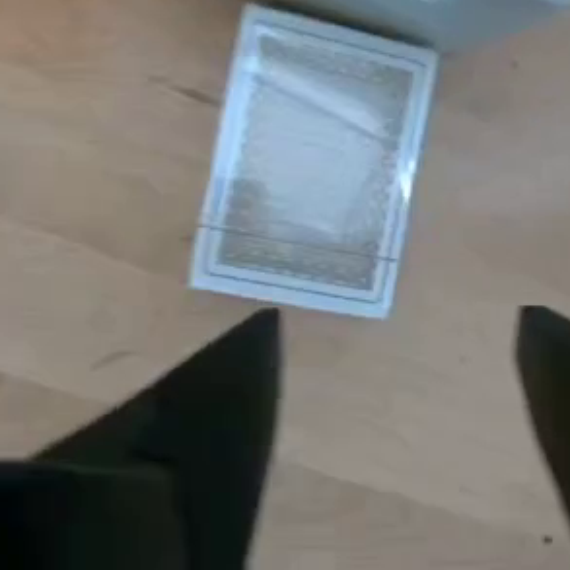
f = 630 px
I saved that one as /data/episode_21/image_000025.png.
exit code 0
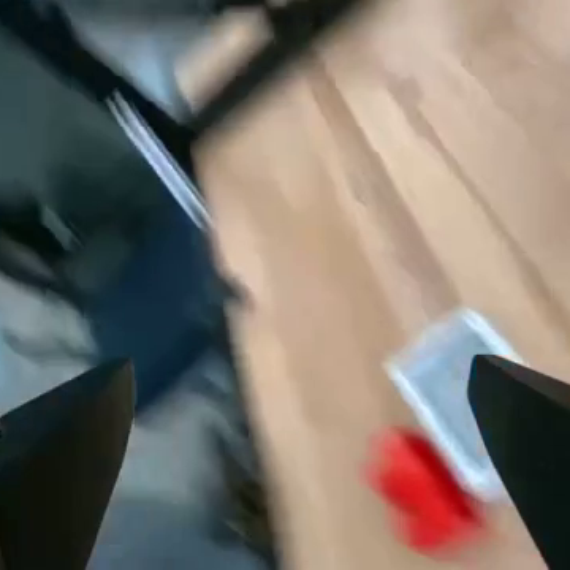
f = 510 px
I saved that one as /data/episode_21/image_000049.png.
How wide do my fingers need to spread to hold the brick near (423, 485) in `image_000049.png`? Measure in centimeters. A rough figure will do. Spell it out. four centimetres
